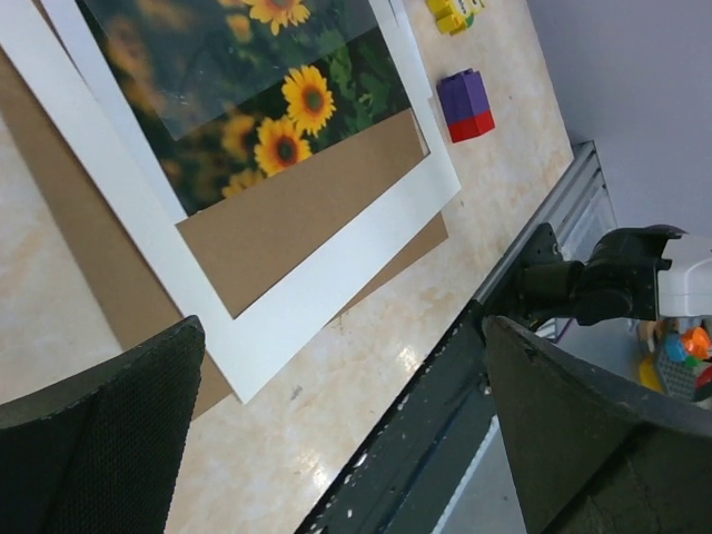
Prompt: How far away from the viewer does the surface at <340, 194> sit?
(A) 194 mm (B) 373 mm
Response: B

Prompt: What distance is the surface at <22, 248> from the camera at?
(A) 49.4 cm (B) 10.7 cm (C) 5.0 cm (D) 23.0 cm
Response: D

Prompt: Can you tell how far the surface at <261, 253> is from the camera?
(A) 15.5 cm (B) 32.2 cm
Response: B

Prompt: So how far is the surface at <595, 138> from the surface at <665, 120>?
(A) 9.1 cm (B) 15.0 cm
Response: A

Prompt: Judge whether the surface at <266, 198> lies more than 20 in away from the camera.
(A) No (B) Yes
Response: A

